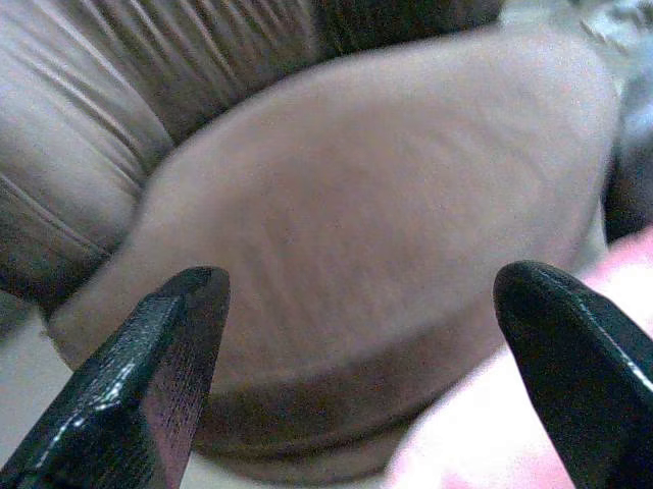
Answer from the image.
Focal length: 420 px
distance from camera to the spot at pixel (420, 260)? Tell me briefly.
Answer:
Roughly 329 mm.
The spot at pixel (602, 309) and the spot at pixel (173, 363): distance? Tell me briefly.
Answer:
roughly 73 mm
How much is the distance from the spot at pixel (614, 359) to the spot at pixel (132, 160)? Tell me briefly.
Answer:
It's about 575 mm.
Would you say the spot at pixel (319, 435) lies more than 200 mm from where the camera is?
Answer:
Yes.
